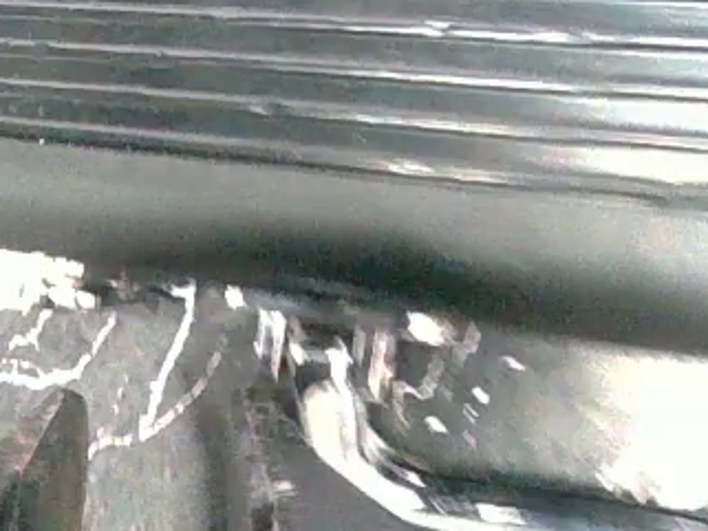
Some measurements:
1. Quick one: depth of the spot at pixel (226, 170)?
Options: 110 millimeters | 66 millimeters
110 millimeters
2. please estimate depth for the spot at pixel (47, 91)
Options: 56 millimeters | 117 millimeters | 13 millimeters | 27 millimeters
117 millimeters
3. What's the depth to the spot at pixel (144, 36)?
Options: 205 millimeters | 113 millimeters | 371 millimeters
113 millimeters
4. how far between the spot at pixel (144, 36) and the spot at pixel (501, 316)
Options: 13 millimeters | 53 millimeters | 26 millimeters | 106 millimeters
53 millimeters
